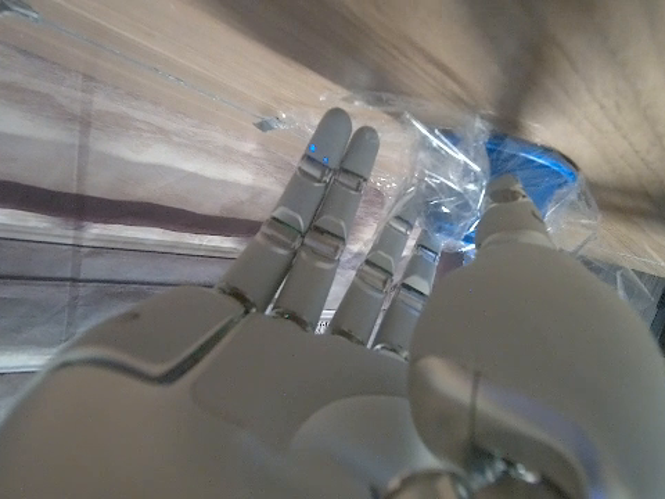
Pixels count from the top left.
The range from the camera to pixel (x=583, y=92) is 83mm.
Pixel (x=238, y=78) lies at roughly 201mm from the camera.
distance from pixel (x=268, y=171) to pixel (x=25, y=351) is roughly 428mm
